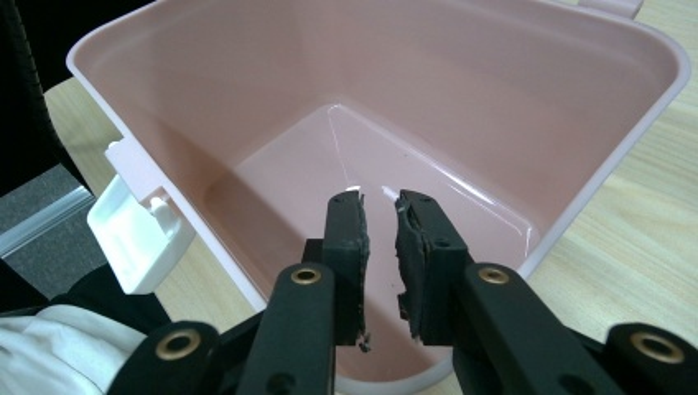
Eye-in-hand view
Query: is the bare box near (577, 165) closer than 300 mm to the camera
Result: yes
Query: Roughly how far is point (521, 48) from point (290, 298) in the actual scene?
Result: 157 mm
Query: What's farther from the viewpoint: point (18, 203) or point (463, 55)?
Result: point (18, 203)
